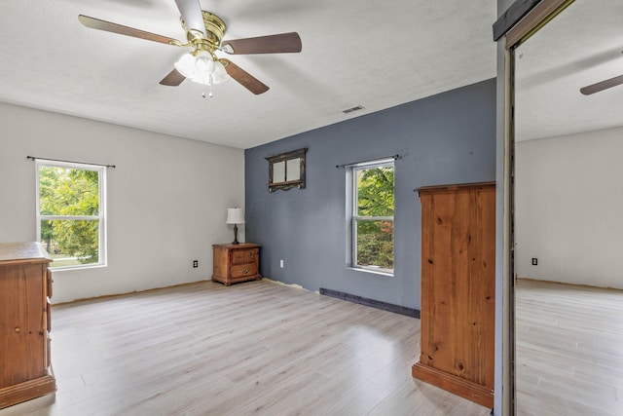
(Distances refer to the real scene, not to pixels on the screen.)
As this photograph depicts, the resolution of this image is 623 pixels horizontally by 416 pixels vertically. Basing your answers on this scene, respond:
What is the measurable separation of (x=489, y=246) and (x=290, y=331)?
1.98m

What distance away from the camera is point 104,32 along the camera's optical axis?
7.00ft

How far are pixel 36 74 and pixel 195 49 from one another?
5.93ft

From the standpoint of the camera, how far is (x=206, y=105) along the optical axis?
356 cm

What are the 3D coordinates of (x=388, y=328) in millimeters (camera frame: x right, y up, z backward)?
(784, -1223, -3062)

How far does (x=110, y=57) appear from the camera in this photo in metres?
2.47

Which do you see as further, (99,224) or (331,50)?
(99,224)

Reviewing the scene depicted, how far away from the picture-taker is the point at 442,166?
319 centimetres

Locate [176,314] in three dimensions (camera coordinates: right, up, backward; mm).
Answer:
(-1566, -1233, -3512)

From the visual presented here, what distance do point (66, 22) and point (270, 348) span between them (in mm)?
2829

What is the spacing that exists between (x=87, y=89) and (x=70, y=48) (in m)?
0.87

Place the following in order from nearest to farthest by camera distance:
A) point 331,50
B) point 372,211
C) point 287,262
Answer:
point 331,50
point 372,211
point 287,262

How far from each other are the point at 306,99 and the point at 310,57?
0.89 m

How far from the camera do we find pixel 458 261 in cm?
198

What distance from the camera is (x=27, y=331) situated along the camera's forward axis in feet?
6.36

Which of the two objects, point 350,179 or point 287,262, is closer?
point 350,179

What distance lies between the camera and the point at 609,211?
1.31m

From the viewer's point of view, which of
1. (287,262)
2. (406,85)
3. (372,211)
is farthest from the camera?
(287,262)

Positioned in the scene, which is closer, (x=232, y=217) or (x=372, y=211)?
(x=372, y=211)

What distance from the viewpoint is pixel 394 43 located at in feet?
7.45

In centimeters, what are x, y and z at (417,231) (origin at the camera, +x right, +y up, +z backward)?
(118, -26, -338)

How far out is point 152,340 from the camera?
2.79 meters

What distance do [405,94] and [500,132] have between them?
74.5 inches
